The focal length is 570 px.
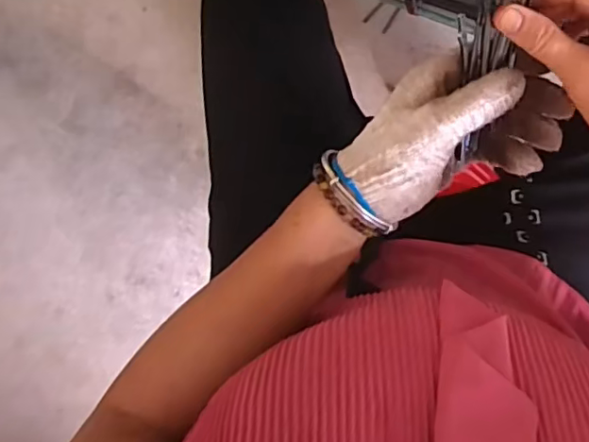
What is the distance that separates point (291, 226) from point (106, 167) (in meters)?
0.928

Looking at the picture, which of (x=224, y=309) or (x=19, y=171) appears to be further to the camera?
(x=19, y=171)

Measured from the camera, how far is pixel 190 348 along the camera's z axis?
0.368 metres

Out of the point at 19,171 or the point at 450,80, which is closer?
the point at 450,80

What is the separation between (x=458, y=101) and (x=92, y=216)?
40.61 inches

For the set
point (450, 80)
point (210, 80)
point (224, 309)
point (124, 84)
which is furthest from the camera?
point (124, 84)

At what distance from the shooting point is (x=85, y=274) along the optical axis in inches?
49.21

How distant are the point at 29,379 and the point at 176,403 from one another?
3.743ft

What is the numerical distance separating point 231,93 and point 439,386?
386mm

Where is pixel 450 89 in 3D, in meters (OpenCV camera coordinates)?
(0.093, -0.078, 0.324)

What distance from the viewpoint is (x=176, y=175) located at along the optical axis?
3.797 ft

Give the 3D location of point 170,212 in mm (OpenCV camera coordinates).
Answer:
(-233, -27, 1183)

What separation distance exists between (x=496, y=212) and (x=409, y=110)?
221 millimetres

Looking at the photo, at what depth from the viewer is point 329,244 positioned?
0.370 m

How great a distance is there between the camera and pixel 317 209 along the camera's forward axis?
357mm

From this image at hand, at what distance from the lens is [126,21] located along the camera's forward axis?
113.3 cm

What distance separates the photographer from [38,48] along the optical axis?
1.182 meters

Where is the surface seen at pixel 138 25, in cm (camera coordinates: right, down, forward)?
(-29.8, -38.3, 111.8)

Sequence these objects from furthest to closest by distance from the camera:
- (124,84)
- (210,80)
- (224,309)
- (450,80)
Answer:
1. (124,84)
2. (210,80)
3. (224,309)
4. (450,80)

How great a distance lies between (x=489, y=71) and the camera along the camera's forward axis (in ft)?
1.052

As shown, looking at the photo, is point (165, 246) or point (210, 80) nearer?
point (210, 80)

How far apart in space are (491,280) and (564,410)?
0.537ft

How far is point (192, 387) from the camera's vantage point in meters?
0.365
